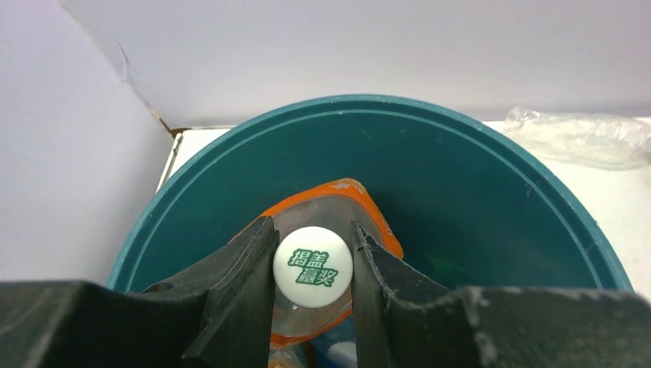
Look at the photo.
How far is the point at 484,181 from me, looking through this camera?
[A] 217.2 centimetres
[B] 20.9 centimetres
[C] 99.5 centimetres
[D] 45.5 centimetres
B

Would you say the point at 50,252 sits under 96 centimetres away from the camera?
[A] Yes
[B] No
A

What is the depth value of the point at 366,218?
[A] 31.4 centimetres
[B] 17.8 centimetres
B

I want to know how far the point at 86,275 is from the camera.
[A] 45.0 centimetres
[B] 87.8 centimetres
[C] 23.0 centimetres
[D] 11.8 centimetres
A

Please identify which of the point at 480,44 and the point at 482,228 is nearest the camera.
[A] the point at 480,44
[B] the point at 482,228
B

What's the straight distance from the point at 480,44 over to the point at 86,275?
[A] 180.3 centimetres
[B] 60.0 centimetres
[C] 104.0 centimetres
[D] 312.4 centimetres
B

